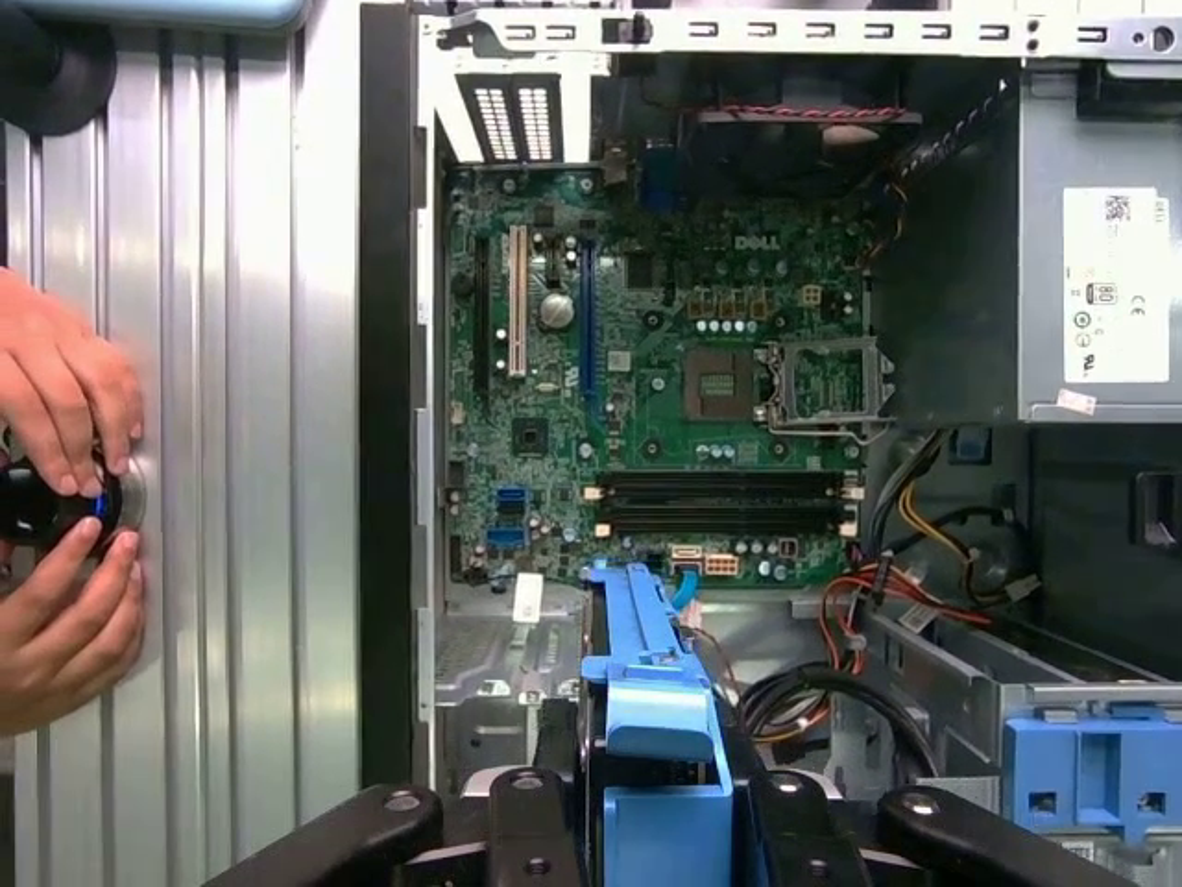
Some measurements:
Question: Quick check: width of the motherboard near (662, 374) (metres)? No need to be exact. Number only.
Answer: 0.25

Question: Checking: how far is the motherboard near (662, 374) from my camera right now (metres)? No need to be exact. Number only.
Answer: 0.43

